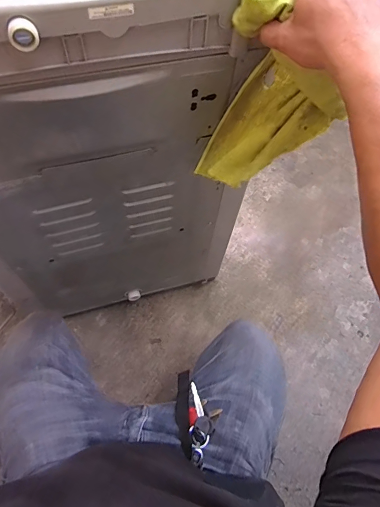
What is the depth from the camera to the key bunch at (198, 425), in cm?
63.1
